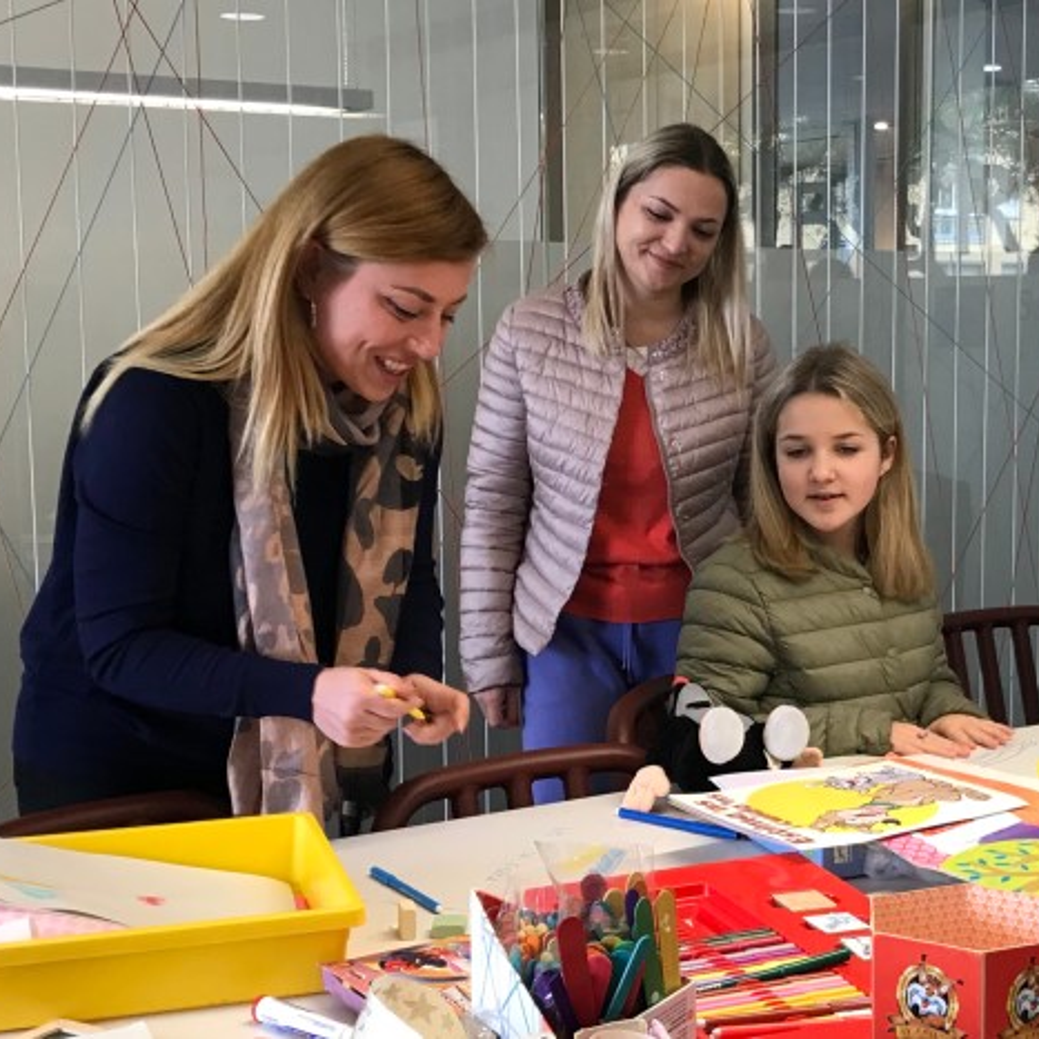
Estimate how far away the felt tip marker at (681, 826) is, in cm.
161.6
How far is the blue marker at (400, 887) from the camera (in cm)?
141.2
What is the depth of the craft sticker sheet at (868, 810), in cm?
158.2
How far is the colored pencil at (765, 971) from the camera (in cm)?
119.9
